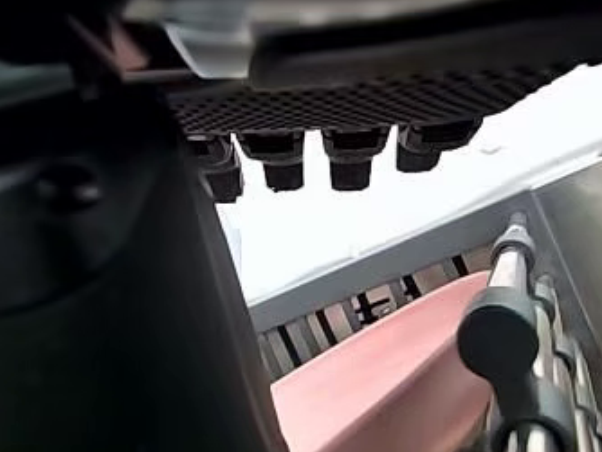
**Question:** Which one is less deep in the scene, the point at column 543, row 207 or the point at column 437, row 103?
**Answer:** the point at column 437, row 103

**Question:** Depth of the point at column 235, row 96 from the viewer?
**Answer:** 6.8 cm

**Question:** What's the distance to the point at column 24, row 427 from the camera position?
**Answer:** 4.3 cm

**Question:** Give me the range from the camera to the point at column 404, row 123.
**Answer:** 8.1 cm

